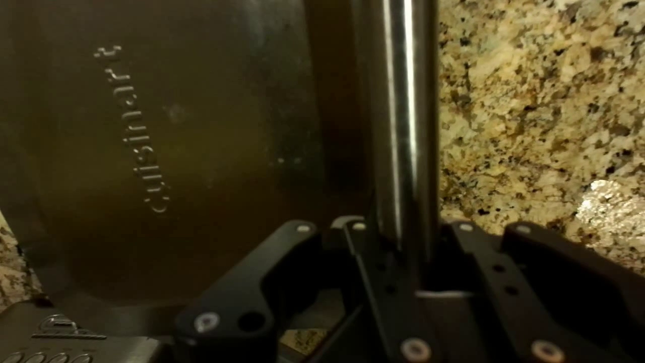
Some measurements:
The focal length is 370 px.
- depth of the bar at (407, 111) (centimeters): 10.4
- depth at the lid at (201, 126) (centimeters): 16.5
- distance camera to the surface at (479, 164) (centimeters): 31.2
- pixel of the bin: not in this picture
